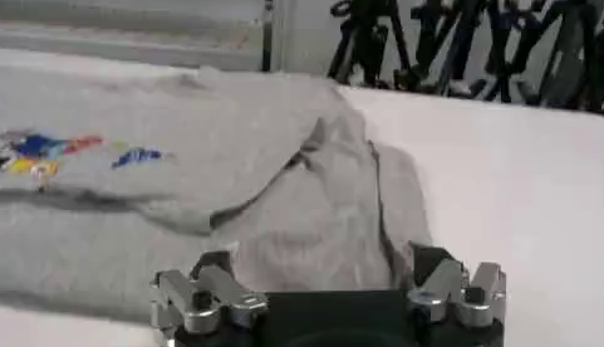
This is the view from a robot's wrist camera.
checking depth order, point [379, 126] or point [427, 164] nearer the camera? Answer: Point [427, 164]
Distance between point [148, 254] and point [479, 155] please Answer: 31.0cm
I'm trying to tell which is farther from the camera, point [536, 20] or point [479, 155]. Answer: Point [536, 20]
